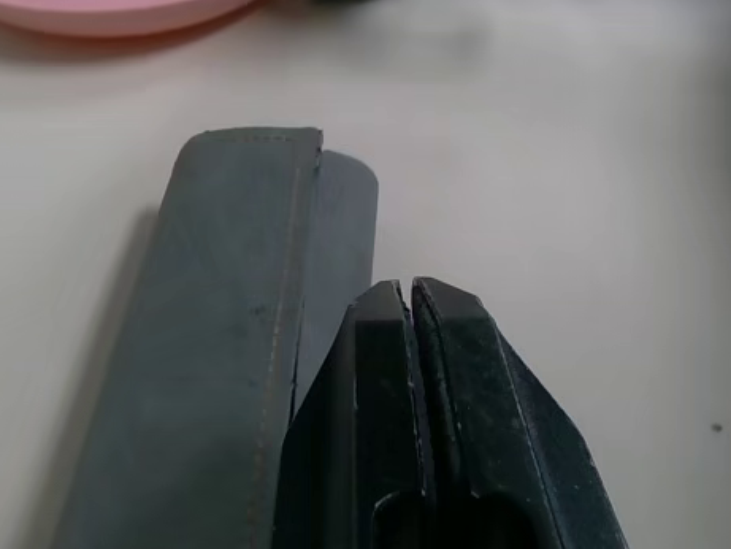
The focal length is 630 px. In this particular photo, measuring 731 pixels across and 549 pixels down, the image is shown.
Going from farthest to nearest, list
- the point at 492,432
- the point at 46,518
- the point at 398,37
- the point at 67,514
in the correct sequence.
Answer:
the point at 398,37, the point at 46,518, the point at 67,514, the point at 492,432

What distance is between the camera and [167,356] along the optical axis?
0.479 feet

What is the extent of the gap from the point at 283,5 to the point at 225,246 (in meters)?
0.173

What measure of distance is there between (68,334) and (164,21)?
5.53 inches

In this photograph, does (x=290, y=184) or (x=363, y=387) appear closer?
(x=363, y=387)

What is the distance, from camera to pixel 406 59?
10.66 inches

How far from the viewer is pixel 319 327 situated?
0.504 ft

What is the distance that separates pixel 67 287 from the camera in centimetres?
19.5

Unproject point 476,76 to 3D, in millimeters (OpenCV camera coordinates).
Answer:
(48, -85, 268)

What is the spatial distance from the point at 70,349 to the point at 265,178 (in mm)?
77

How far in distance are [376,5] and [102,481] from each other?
0.244m

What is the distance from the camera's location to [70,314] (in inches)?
7.48

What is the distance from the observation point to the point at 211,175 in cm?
17.9

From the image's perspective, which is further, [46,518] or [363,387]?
[46,518]

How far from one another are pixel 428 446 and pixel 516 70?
24.0cm

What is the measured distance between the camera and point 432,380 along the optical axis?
0.069 metres

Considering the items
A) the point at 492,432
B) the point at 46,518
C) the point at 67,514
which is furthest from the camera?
the point at 46,518

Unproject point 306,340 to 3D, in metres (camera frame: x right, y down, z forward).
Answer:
(-0.014, 0.016, 0.150)

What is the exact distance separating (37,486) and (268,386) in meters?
0.073

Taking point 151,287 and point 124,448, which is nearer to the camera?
point 124,448

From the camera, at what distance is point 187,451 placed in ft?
0.432

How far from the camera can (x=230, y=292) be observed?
156 millimetres

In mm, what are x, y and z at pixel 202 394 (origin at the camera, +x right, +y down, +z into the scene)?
(-36, 27, 140)
